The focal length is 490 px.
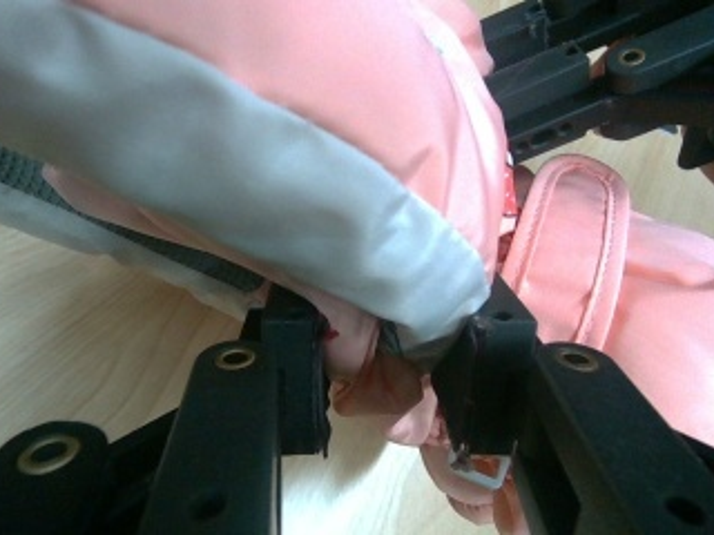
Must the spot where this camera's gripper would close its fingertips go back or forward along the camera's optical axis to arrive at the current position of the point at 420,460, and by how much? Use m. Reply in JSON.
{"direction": "forward", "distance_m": 0.089}

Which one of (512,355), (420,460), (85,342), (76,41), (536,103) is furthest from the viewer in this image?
(420,460)

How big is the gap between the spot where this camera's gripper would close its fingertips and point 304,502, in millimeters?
105

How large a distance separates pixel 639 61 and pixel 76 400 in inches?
7.20

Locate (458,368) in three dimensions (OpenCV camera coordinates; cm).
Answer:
(1.7, 1.7, 8.2)

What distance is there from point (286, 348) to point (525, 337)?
3.8 centimetres

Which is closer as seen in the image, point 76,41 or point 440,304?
point 76,41

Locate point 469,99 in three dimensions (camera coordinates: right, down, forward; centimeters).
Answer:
(1.8, -2.7, 8.0)

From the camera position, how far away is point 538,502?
7.2cm

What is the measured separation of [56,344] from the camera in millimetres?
160

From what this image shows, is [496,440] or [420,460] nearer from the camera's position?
[496,440]

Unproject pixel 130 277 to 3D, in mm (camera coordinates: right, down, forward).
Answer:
(-85, 4, 177)

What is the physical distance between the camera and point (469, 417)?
0.268 ft

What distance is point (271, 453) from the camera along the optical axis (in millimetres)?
55

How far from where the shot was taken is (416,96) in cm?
6.7

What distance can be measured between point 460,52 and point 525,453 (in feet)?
0.221

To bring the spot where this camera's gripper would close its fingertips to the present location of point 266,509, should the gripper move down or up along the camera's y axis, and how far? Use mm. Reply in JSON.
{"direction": "down", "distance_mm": 17}

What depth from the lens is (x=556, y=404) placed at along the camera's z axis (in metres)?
0.066

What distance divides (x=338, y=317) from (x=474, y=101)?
43mm

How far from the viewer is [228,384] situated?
67 mm

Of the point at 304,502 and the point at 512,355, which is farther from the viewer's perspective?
the point at 304,502

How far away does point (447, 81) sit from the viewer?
0.072 metres

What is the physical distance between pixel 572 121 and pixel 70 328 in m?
0.166

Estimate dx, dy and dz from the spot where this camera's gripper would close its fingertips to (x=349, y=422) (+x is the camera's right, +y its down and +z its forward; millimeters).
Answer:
(-7, 55, 81)

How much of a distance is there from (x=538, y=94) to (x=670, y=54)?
0.025 meters

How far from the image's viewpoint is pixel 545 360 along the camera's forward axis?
0.074 metres

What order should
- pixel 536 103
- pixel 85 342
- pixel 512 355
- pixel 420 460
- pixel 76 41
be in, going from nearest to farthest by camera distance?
pixel 76 41, pixel 512 355, pixel 536 103, pixel 85 342, pixel 420 460
